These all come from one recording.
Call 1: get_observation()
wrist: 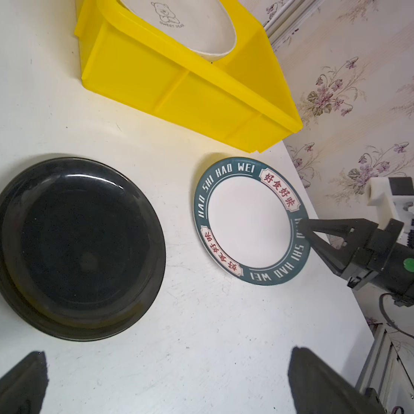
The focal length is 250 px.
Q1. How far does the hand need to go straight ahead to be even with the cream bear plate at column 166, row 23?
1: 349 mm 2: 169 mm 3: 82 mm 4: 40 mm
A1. 1: 349 mm

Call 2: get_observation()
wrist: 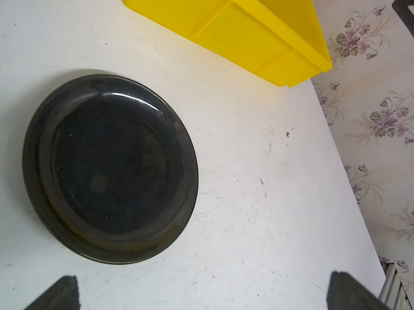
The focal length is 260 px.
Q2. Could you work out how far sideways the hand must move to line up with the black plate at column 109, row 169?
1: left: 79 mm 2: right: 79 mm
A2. 1: left: 79 mm

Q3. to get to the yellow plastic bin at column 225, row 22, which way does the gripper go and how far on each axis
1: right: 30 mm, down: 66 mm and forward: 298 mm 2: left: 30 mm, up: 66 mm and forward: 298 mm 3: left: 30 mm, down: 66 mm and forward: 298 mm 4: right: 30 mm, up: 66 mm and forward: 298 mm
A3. 4: right: 30 mm, up: 66 mm and forward: 298 mm

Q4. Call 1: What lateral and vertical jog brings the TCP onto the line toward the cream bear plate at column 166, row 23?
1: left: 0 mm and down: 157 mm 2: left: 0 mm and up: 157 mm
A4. 2: left: 0 mm and up: 157 mm

